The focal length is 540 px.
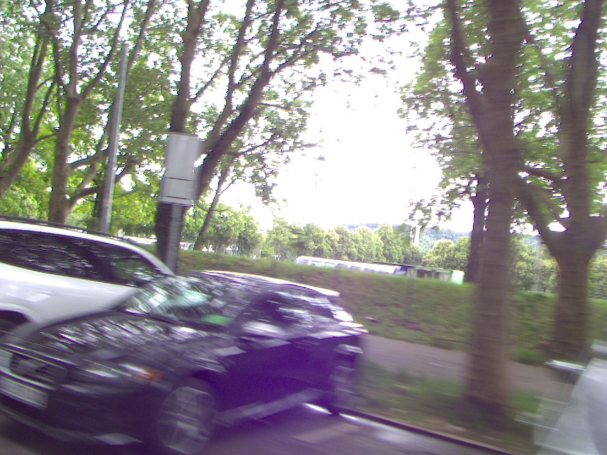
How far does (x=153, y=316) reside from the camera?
481cm

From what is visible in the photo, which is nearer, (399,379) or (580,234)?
(399,379)

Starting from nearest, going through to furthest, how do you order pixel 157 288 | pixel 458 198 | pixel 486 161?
pixel 157 288, pixel 486 161, pixel 458 198

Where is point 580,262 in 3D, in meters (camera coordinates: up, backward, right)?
(-0.76, -12.01, 6.30)

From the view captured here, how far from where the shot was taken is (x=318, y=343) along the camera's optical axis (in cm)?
567

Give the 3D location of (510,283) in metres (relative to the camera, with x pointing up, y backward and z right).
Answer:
(-0.64, -6.37, 2.49)

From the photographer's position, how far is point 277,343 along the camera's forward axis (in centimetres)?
496

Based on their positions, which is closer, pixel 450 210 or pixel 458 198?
pixel 458 198

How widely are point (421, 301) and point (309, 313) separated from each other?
43.9 feet

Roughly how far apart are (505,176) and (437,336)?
759 cm

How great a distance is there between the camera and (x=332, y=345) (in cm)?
596

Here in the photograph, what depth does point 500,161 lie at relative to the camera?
6.45m

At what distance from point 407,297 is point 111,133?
16.2 meters

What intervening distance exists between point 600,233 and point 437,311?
635cm

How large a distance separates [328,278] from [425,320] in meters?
5.81

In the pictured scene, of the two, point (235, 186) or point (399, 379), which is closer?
point (399, 379)

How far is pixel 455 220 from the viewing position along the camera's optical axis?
1340 inches

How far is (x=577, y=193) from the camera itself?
40.3ft

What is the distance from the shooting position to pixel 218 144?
65.2ft

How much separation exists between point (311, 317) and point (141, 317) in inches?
73.0

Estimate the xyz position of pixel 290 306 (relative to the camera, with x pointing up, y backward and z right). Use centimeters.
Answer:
(-104, -735, -17)

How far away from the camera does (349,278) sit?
71.0 ft

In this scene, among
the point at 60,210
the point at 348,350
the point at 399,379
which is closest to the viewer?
the point at 348,350
